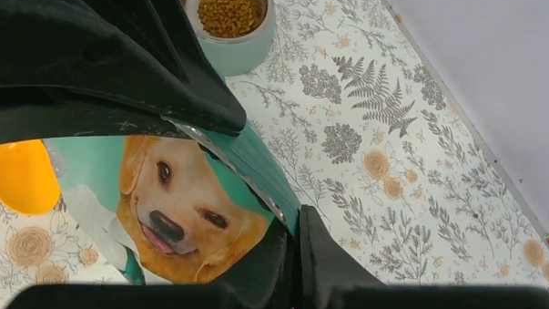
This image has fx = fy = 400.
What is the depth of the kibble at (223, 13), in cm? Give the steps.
Real size: about 7.4 cm
Endpoints: (198, 13), (253, 13)
Size in pixels = 253 - 198 = 55 px
Depth = focal length * real size / size in pixels = 400 * 7.4 / 55 = 53.8 cm
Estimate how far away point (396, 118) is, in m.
0.594
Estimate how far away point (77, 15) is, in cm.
7.0
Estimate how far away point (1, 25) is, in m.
0.056
